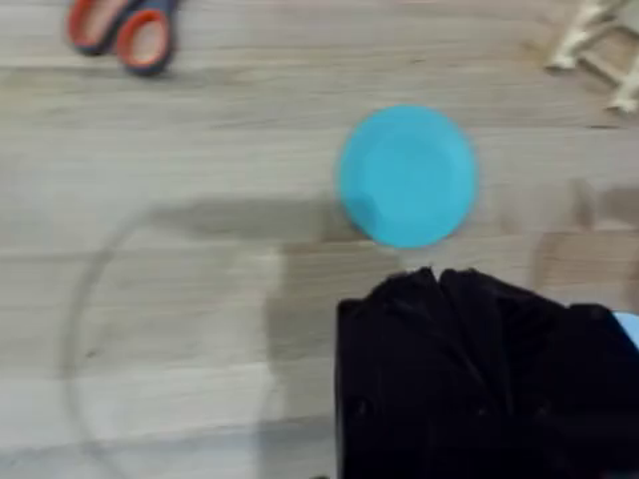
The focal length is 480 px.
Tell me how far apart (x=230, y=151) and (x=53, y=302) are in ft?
0.570

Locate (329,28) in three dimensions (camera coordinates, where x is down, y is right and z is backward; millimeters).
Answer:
(-171, 8, -395)

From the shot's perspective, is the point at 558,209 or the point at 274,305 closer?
the point at 274,305

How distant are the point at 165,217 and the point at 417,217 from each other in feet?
0.654

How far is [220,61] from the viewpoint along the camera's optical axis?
15.11 inches

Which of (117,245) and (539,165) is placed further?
(539,165)

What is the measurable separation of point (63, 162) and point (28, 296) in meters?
0.102

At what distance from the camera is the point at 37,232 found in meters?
0.362

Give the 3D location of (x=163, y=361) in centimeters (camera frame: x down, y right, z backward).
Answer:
(9.3, -11.9, -37.1)

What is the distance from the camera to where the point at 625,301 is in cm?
42.3

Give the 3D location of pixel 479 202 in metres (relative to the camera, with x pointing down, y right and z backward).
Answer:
(-0.031, 0.135, -0.407)

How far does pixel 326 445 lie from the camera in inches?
15.19

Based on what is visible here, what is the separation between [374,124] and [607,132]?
21.1 cm

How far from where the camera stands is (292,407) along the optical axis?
383mm

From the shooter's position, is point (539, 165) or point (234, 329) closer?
point (234, 329)

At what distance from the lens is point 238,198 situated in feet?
1.254

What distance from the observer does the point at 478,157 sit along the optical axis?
0.408 metres

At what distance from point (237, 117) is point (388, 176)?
12.9 centimetres

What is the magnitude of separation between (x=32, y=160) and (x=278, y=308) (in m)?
0.215

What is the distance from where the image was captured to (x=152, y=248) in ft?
1.222

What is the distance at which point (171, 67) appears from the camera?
1.245 ft
